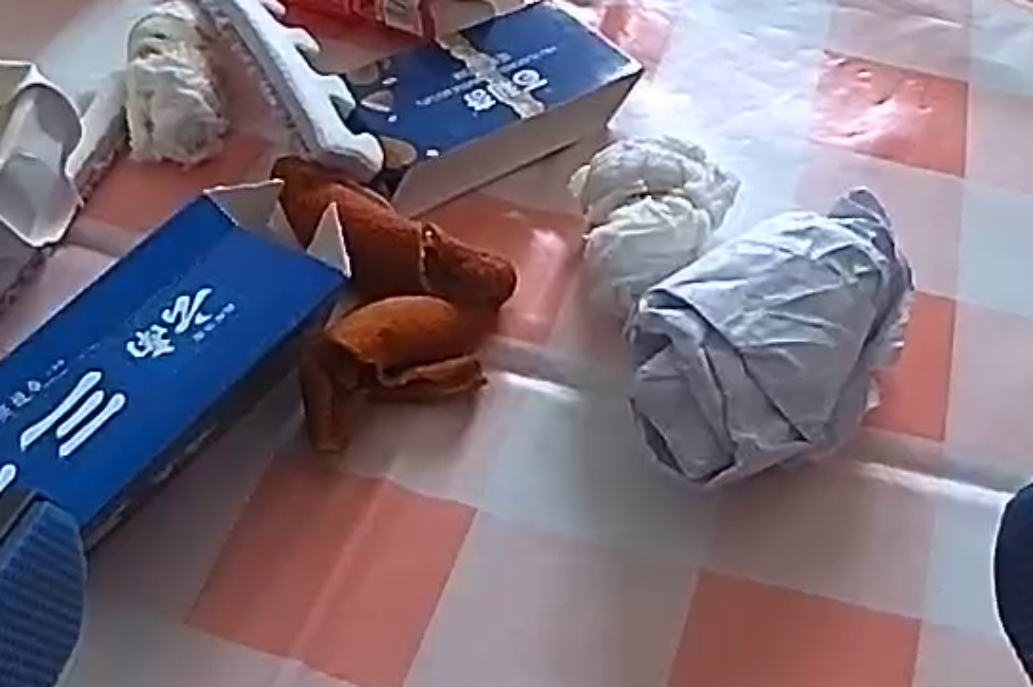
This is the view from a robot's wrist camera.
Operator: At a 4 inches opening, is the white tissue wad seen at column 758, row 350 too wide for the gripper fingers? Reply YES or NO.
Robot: NO.
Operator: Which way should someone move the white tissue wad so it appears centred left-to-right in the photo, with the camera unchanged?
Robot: Left.
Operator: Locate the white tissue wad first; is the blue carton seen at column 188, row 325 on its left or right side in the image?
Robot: Left.
